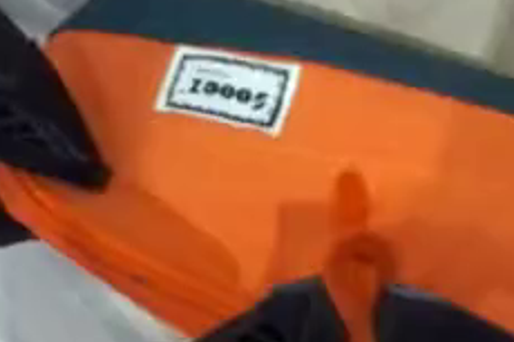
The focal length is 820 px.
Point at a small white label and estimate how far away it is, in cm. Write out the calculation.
Location: (222, 88)
Endpoints: (168, 74), (292, 102)
Apparent size = sqrt((292 - 168)^2 + (102 - 74)^2) = 127 px
True size ≈ 3.6 cm
Distance = focal length * true size / apparent size = 820 * 3.6 / 127 = 23.2 cm
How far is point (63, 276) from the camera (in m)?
0.32
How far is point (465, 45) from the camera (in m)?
0.24
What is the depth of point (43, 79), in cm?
19.3
